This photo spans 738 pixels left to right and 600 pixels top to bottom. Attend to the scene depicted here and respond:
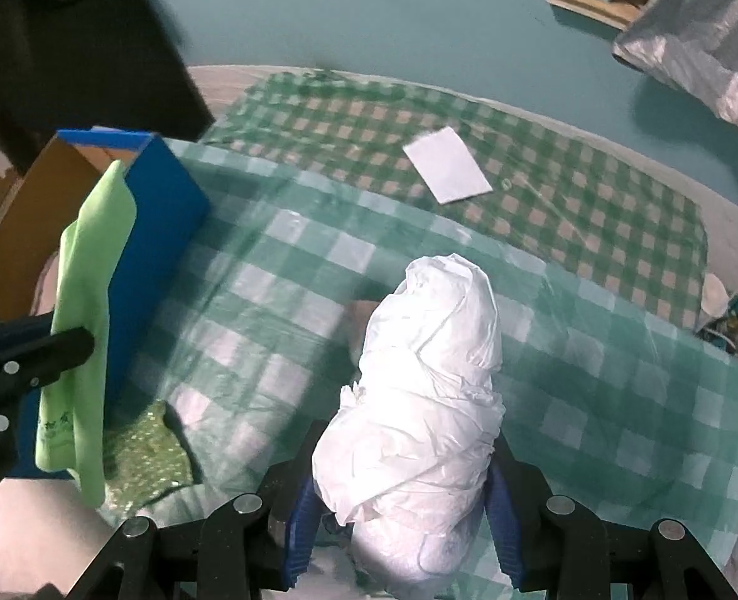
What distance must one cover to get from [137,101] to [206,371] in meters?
1.012

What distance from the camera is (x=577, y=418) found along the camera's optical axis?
0.248m

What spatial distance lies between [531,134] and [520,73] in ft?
0.444

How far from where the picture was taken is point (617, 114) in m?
0.591

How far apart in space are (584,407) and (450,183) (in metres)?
0.554

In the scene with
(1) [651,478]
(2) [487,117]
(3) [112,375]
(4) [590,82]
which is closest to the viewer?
(1) [651,478]

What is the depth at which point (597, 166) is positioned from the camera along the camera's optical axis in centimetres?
68.2

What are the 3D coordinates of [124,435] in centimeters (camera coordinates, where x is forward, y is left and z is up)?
(27.3, 21.6, -11.1)

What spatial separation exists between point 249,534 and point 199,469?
249mm

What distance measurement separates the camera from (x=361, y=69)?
0.807 m

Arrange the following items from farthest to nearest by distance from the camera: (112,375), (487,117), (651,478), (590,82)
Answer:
(487,117) → (590,82) → (112,375) → (651,478)

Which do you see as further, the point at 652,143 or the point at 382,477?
the point at 652,143

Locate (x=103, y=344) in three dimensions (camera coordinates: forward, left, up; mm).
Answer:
(149, 124, -17)

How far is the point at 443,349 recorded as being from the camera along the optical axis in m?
0.088

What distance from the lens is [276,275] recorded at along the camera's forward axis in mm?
323

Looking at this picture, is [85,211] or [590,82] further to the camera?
[590,82]

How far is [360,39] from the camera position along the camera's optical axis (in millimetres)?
719

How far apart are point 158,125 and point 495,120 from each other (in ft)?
3.160

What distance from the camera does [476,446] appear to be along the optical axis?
0.084 metres

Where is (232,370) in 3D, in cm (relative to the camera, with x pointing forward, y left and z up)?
(29.7, 11.1, -5.5)

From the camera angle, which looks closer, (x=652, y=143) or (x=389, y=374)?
(x=389, y=374)

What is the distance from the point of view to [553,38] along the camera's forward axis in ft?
1.721

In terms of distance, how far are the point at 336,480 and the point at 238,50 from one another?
1124 millimetres
